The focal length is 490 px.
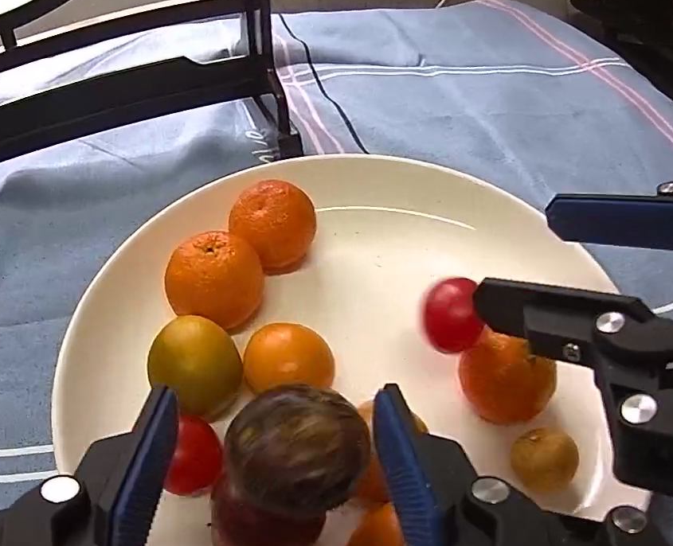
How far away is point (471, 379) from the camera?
188 mm

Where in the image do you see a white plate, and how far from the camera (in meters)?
[441,231], 0.266 meters

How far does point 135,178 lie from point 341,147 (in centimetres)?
14.7

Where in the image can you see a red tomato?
(451,312)

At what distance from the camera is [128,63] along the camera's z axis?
1.399 feet

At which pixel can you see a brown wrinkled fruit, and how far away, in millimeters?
[295,455], 99 millimeters

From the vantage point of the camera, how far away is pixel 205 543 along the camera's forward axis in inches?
6.09

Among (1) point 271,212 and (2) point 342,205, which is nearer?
(1) point 271,212

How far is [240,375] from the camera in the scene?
18.7cm

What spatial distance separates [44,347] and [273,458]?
181 millimetres

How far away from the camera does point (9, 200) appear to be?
0.925 ft

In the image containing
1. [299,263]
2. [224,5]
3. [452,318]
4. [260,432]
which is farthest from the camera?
[224,5]

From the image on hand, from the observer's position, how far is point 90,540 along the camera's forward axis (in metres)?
0.066

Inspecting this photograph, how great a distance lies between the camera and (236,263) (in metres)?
0.207

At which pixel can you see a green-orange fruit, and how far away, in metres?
(194,364), 0.174 metres

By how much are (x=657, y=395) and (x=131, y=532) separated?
0.103 m

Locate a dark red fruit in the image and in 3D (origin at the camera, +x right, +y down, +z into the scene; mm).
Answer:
[262,533], at (-20, 78, 131)

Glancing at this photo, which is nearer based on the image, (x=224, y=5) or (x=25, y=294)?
(x=25, y=294)

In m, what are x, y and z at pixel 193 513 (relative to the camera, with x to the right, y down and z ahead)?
(-0.052, 0.091, 0.163)

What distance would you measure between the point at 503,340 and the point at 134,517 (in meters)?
0.151

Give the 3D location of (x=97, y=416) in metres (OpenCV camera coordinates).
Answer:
(-0.093, 0.058, 0.171)

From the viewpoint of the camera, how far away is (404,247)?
10.33 inches
